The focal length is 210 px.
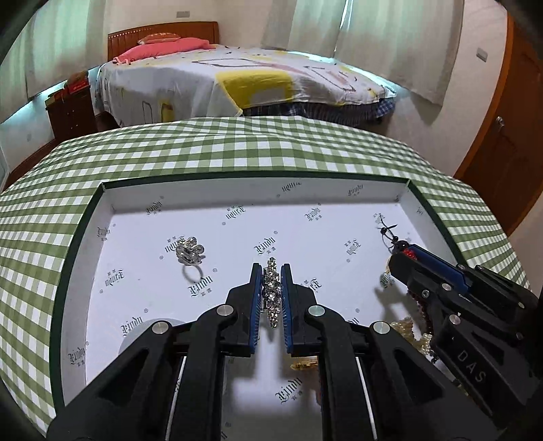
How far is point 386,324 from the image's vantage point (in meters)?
0.064

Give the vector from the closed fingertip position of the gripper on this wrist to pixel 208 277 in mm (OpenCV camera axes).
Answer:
(-44, 7, 8)

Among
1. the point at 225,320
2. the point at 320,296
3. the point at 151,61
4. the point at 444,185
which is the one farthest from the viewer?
the point at 151,61

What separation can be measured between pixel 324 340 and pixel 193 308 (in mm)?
93

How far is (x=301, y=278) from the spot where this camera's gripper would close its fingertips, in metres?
0.029

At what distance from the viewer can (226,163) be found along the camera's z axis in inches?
9.17

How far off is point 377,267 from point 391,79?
152.2 cm

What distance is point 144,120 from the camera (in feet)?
1.992

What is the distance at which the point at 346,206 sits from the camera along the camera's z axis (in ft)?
0.682

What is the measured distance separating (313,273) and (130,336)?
0.139 meters

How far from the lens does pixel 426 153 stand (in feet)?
3.986

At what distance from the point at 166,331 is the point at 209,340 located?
1.8cm

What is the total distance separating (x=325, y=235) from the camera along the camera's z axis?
7.05 inches

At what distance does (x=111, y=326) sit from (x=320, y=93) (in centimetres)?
71.7

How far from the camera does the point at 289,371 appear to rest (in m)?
0.102

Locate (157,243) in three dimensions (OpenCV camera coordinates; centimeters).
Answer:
(-9.1, 2.0, 14.9)

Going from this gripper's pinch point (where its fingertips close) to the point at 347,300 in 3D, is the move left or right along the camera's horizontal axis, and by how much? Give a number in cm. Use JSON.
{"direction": "right", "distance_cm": 5.6}

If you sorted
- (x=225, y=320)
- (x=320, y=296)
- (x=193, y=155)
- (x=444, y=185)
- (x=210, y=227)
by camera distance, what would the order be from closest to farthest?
1. (x=225, y=320)
2. (x=320, y=296)
3. (x=210, y=227)
4. (x=193, y=155)
5. (x=444, y=185)

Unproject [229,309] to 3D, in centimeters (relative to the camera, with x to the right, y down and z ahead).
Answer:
(-1.7, 3.7, 7.8)

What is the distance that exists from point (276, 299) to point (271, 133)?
28.3cm

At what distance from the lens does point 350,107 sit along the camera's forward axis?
76.5 centimetres

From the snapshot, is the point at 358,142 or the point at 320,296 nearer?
the point at 320,296

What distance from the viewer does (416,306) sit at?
0.453 feet

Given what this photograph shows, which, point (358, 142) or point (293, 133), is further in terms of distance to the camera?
point (358, 142)

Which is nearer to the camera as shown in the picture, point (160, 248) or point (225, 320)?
point (225, 320)

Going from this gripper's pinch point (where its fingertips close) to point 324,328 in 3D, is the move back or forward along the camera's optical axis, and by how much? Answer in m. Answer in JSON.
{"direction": "back", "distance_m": 0.063}

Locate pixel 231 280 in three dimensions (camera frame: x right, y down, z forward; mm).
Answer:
(-28, 43, 140)
